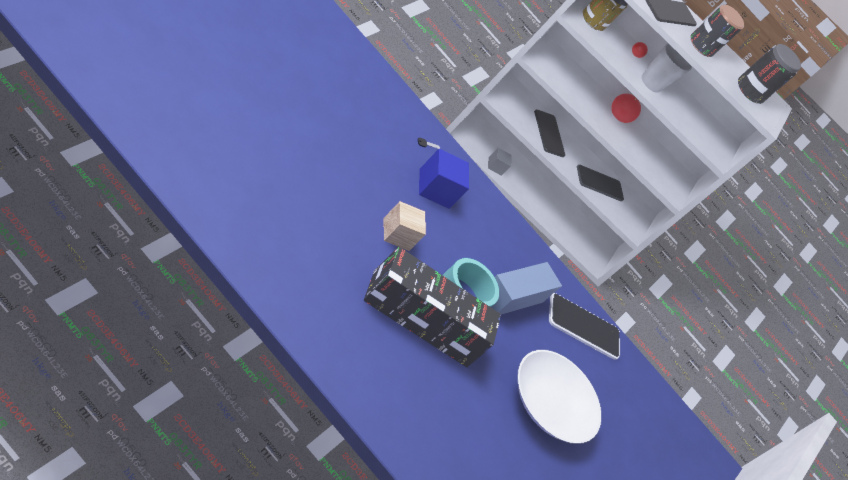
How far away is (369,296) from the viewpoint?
2.041m

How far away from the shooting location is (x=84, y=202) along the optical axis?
2.666 meters

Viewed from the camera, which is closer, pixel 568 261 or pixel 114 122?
pixel 114 122

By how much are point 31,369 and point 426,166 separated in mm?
805

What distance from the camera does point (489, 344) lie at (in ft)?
6.738

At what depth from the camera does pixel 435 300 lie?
2033mm

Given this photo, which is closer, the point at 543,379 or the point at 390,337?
the point at 390,337

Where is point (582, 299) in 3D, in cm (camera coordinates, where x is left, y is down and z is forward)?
(-28.6, 10.7, 237.3)

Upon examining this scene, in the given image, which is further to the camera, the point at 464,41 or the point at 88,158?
the point at 464,41

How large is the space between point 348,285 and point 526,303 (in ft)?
1.158

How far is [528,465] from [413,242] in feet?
1.335

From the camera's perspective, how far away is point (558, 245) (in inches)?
137.39

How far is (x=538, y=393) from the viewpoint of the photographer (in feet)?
7.073

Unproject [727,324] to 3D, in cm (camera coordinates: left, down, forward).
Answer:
(-86.5, 24.1, 374.8)

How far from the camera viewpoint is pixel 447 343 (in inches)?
81.58

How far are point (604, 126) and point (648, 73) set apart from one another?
0.188 meters

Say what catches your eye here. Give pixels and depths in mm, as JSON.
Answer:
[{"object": "box", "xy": [432, 307], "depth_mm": 2028}, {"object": "phone", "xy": [584, 326], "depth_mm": 2318}]

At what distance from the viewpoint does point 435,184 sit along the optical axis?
88.77 inches
